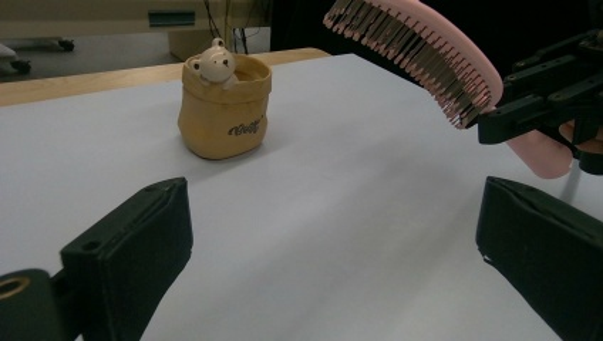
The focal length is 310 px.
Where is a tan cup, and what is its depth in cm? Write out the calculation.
Pixel: (222, 121)
Endpoints: (182, 103), (264, 110)
Span in pixels = sqrt((264 - 182)^2 + (110 - 103)^2) = 82 px
Actual span ≈ 7.3 cm
Distance from the camera = focal length * actual span / span in pixels = 310 * 7.3 / 82 = 27.6 cm
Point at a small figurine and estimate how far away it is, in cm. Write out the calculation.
Pixel: (214, 64)
Endpoints: (200, 80), (231, 55)
Span in pixels = sqrt((231 - 200)^2 + (80 - 55)^2) = 40 px
Actual span ≈ 3.1 cm
Distance from the camera = focal length * actual span / span in pixels = 310 * 3.1 / 40 = 24.0 cm
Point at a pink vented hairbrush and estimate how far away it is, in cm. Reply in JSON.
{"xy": [443, 74], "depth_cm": 18.5}
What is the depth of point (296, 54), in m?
0.635
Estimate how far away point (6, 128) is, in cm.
27.1
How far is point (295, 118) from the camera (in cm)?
38.6
